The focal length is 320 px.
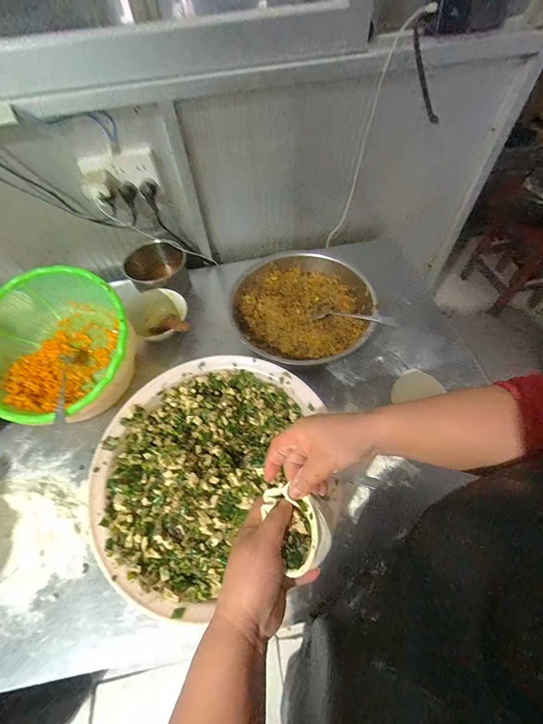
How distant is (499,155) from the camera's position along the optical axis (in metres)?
1.379

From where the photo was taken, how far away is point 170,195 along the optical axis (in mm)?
754

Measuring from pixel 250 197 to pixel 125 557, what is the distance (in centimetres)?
80.8

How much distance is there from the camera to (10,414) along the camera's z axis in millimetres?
556

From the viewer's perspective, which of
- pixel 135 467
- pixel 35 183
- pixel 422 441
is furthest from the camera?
pixel 35 183

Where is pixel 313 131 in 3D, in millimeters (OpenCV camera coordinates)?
(92, -498, 690)

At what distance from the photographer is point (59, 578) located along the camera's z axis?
1.686 feet

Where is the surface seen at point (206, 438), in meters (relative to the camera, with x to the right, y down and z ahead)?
(-0.103, 0.120, 0.501)

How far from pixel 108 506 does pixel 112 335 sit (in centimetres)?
36.2

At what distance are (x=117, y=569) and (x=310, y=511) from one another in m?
0.275

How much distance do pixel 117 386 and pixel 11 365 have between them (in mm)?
237

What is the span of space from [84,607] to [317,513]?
0.455 m

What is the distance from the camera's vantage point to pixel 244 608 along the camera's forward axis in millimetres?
257

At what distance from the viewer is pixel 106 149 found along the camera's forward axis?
64.6 cm

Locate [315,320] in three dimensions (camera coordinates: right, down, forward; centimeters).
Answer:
(9.8, -9.2, 70.9)

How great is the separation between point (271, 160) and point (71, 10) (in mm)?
408

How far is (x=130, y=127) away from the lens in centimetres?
62.3

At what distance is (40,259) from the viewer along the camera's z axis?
83.0cm

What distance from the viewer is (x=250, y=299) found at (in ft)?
2.381

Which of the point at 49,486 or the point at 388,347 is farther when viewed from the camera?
the point at 388,347

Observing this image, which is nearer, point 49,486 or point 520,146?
point 49,486

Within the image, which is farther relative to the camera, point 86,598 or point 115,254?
point 115,254

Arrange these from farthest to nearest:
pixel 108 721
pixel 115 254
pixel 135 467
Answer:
pixel 108 721
pixel 115 254
pixel 135 467
